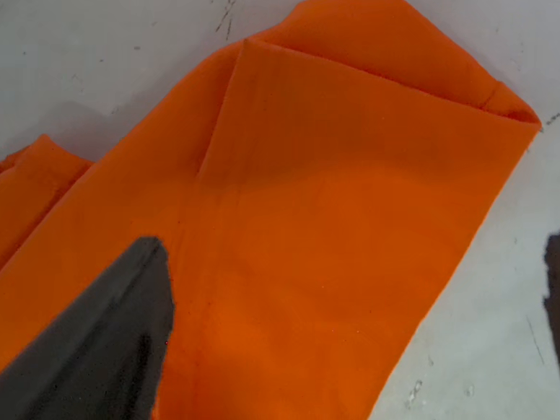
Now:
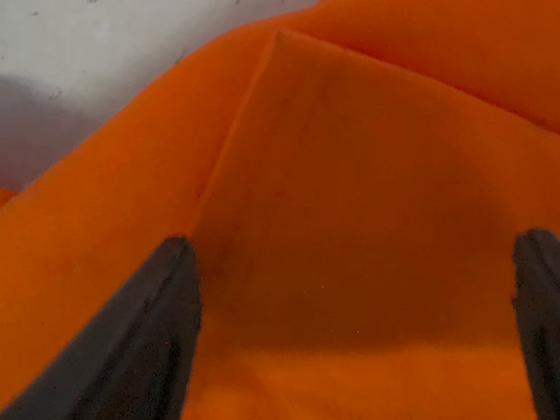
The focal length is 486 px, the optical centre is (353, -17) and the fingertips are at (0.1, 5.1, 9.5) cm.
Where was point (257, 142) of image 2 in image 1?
[236, 104]
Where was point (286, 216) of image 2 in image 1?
[256, 147]
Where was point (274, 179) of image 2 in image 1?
[247, 125]
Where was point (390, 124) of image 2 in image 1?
[311, 87]
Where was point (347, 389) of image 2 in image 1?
[304, 262]
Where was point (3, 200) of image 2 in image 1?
[87, 166]
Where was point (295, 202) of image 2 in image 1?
[261, 138]
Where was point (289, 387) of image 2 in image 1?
[270, 270]
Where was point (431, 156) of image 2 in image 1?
[337, 103]
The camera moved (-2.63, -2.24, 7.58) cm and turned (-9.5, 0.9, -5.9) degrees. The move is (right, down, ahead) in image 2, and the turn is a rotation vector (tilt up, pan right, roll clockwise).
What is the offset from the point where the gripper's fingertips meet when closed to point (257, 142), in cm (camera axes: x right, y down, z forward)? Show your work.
Same point in image 1: (236, 104)
Lens distortion: small
Corrected for the turn = (236, 104) rotated by (9.5, -0.9, 5.9) degrees = (223, 9)
Disparity in y = 9 − 142 = -133 px
Pixels from centre = 9 − (-17) = 26 px
Depth = (focal length × move down − pixels from centre × move ahead) ÷ disparity = (486 × (-2.24) − 26 × 7.58) ÷ (-133) = (-1088.64 − 197.08) ÷ (-133) = -1285.72 ÷ (-133) = 9.7 cm
Right of the camera ≈ -1.9 cm
Down from the camera ≈ 3.0 cm
From the fingertips = (right, down, depth) − fingertips = (-1.9, 3.0, 9.7) − (0.1, 5.1, 9.5) = (-2.0, -2.1, 0.2) cm
Between the fingers? maybe
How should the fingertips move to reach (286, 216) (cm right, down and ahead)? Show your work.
Same point in image 1: (256, 147)
Lens distortion: small
Corrected for the turn = (256, 147) rotated by (9.5, -0.9, 5.9) degrees = (240, 51)
Disparity in y = 51 − 216 = -165 px
Pixels from centre = 51 − (-17) = 68 px
Depth = (focal length × move down − pixels from centre × move ahead) ÷ disparity = (486 × (-2.24) − 68 × 7.58) ÷ (-165) = (-1088.64 − 515.44) ÷ (-165) = -1604.08 ÷ (-165) = 9.7 cm
Right of the camera ≈ -1.3 cm
Down from the camera ≈ 4.3 cm
From the fingertips = (right, down, depth) − fingertips = (-1.3, 4.3, 9.7) − (0.1, 5.1, 9.5) = (-1.4, -0.8, 0.2) cm
Between the fingers? yes
